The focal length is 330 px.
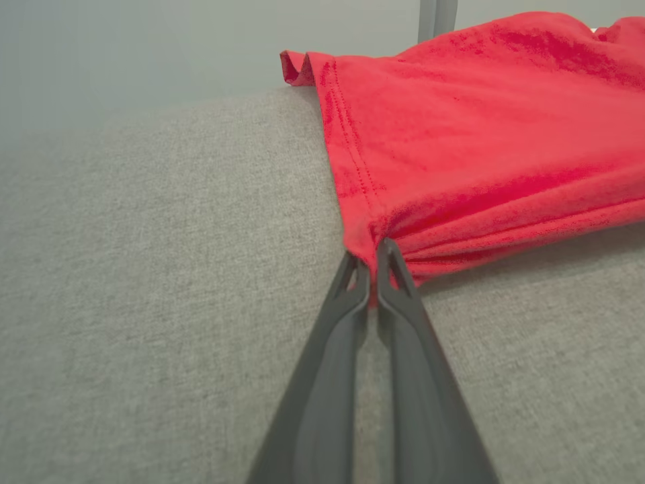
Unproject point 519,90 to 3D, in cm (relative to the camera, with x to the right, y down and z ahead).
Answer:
(12.1, -9.4, 18.4)

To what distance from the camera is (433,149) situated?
15.8 cm

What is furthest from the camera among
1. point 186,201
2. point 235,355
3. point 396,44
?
point 396,44

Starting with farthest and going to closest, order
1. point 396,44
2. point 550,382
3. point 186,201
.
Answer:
point 396,44
point 186,201
point 550,382

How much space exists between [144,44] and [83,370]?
51.6cm

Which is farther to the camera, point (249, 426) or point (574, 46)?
point (574, 46)

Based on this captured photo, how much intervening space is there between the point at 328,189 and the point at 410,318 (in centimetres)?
10.4

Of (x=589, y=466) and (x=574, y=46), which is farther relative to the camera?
(x=574, y=46)

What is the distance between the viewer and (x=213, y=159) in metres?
0.20

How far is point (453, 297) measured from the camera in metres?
0.12

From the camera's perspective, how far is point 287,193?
0.547 feet

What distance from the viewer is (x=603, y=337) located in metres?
0.10

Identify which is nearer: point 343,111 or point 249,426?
point 249,426

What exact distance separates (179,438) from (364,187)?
0.11m

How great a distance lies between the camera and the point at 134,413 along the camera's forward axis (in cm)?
11.0

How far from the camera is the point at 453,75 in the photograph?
20.3cm

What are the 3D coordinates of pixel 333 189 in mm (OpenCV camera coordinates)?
(6, -27, 165)

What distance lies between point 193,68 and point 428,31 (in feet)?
1.29

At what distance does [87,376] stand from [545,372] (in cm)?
15.2

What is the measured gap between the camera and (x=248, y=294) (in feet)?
0.43

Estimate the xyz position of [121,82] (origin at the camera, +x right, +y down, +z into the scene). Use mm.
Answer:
(-302, -241, 512)

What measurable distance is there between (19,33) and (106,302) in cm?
53.1

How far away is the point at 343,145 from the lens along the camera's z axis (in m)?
0.17
